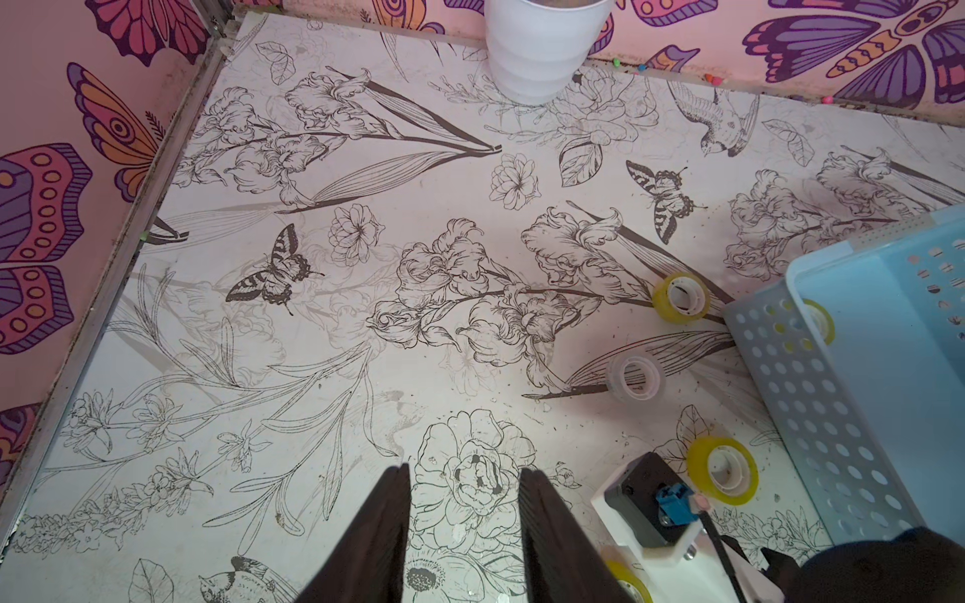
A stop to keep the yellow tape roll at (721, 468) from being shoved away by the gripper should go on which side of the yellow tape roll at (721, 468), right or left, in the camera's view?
right
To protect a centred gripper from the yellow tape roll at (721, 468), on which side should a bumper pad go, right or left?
right
